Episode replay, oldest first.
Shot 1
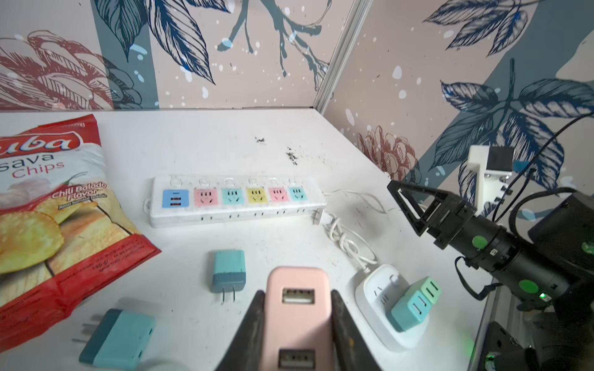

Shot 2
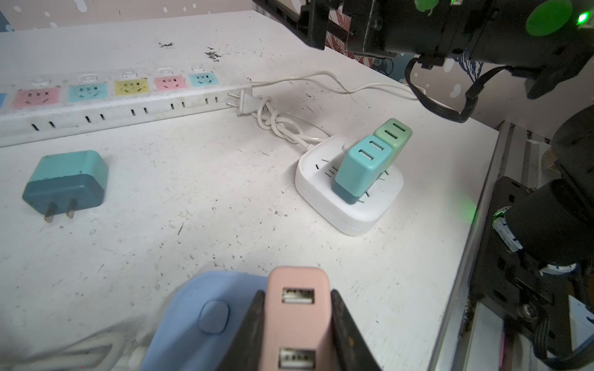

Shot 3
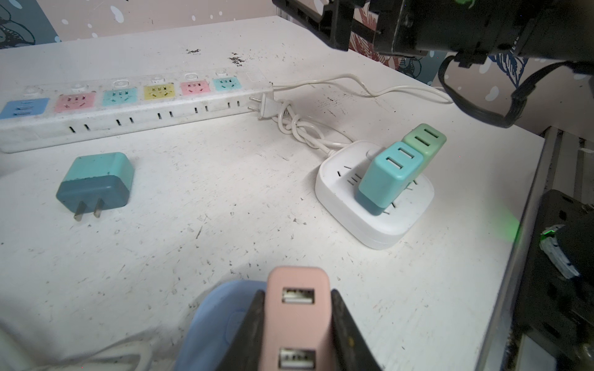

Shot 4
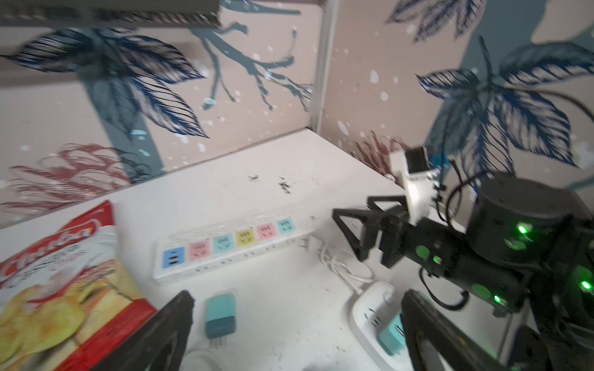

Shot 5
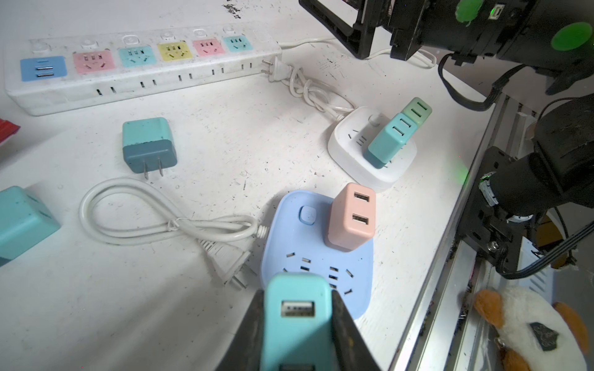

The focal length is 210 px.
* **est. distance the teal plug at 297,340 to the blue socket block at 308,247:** 4 in
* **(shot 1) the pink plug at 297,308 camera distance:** 3 in
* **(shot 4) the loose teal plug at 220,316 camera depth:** 12 in
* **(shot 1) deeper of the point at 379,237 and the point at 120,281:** The point at 379,237
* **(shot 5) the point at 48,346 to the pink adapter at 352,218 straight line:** 9 in
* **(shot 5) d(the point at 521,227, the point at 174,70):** 19 in
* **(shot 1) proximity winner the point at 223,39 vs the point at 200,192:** The point at 200,192
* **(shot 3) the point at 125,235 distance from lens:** 7 in
